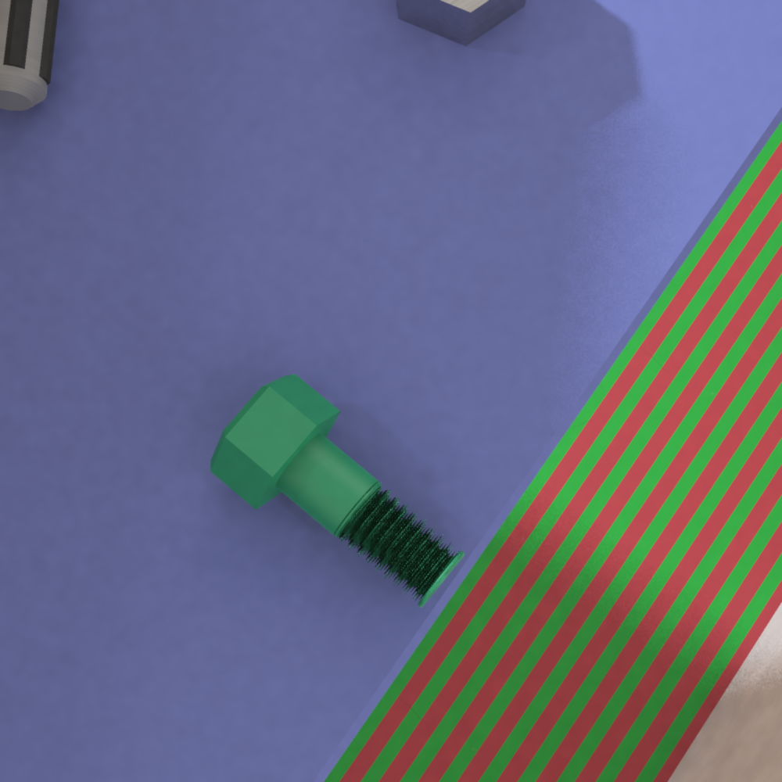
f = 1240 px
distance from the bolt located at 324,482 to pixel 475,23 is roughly 11.9 centimeters
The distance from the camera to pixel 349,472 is 26.8 centimeters.
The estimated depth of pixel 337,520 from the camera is 26.6 centimeters.
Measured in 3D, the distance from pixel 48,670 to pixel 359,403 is 9.2 centimeters.
